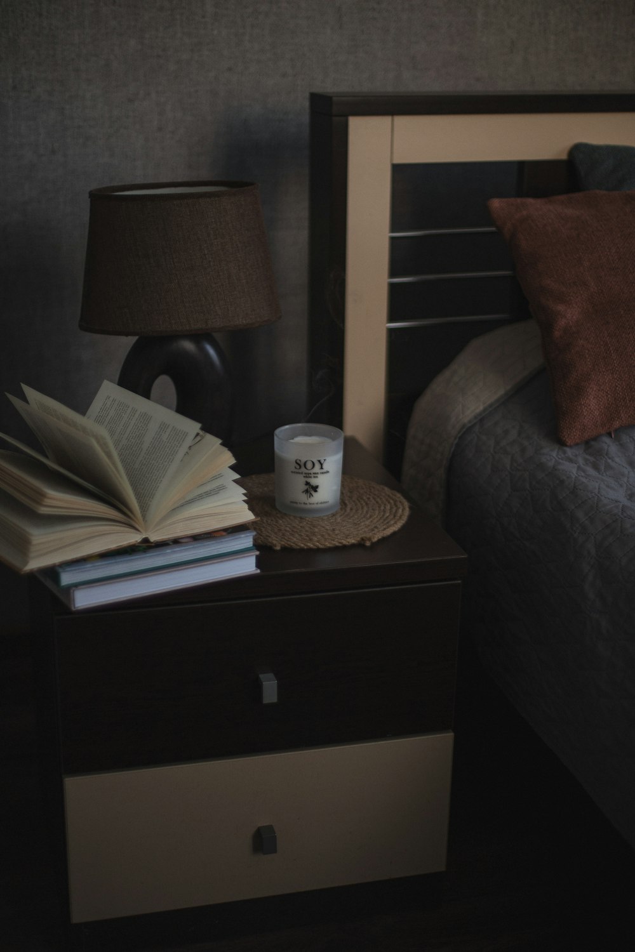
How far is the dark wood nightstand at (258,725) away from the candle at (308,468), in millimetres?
278 mm
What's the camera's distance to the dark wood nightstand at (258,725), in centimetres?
151.2 cm
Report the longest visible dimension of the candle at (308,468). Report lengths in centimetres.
10.0 cm
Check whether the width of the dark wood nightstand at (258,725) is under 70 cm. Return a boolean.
True
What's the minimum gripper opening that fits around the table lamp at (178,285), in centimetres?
28.2 cm
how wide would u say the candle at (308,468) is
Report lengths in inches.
2.8 in
